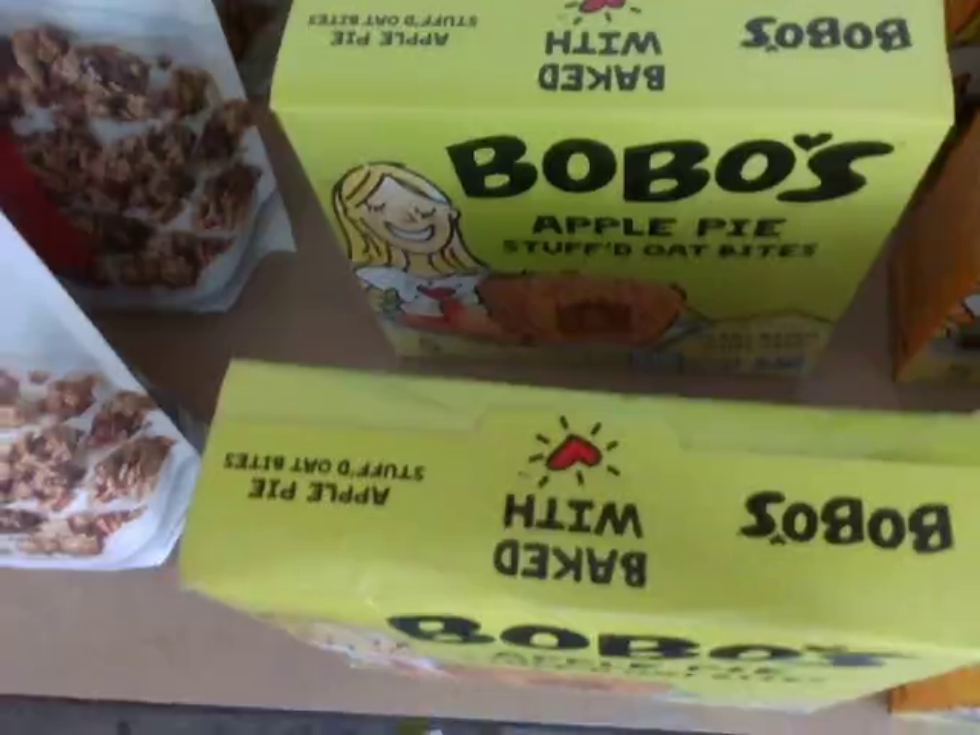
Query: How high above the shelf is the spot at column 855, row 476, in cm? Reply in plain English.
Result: Its height is 15.4 centimeters.
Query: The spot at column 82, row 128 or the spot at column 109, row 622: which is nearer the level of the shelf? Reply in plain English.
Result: It's the spot at column 109, row 622.
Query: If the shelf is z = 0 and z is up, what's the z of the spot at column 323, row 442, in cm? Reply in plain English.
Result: Its height is 15.3 centimeters.
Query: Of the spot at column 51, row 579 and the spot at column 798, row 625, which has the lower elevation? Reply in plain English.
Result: The spot at column 51, row 579 is lower.
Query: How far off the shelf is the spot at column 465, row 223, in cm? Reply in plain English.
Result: Its height is 10.4 centimeters.
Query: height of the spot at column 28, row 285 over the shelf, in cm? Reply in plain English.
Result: It's 14.7 centimeters up.
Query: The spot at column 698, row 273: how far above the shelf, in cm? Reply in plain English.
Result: It's 7.9 centimeters up.
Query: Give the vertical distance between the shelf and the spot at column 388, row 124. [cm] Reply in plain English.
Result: Its height is 14.6 centimeters.
